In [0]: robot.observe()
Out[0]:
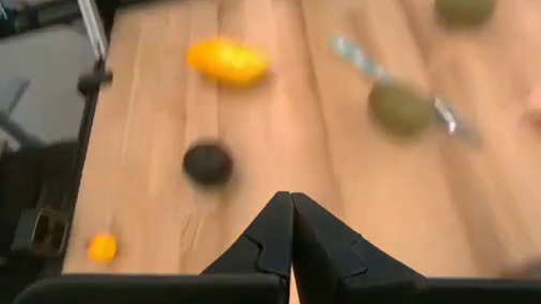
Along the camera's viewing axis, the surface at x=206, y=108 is 19 in out.
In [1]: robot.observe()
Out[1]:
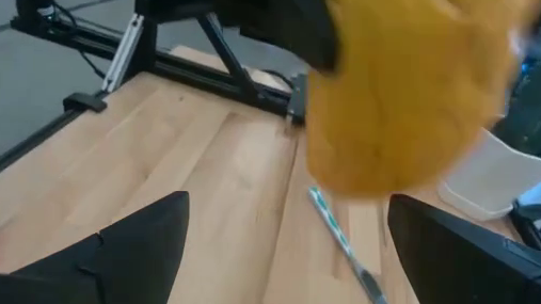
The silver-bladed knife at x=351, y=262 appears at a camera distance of 17 in.
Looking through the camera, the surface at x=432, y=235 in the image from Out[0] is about 13 in away.
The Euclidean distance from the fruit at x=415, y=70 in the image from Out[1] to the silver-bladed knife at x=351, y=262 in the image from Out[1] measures 15 in.
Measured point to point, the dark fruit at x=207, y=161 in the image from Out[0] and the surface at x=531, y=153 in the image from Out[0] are 13 in apart.
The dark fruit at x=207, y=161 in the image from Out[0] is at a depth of 15 in.
